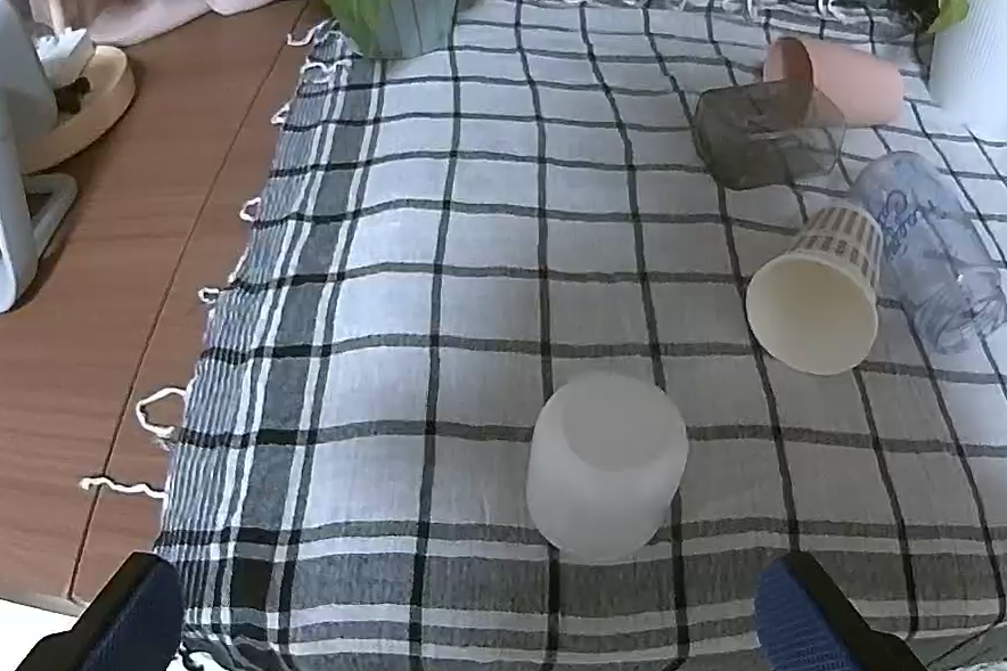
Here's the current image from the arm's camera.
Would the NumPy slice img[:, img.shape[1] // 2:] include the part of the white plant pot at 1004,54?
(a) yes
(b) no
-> (a)
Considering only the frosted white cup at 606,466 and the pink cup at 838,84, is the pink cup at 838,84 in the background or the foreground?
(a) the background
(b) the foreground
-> (a)
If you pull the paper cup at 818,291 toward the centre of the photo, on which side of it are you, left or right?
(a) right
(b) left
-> (b)
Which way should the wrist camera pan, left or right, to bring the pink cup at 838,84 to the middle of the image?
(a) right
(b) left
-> (a)
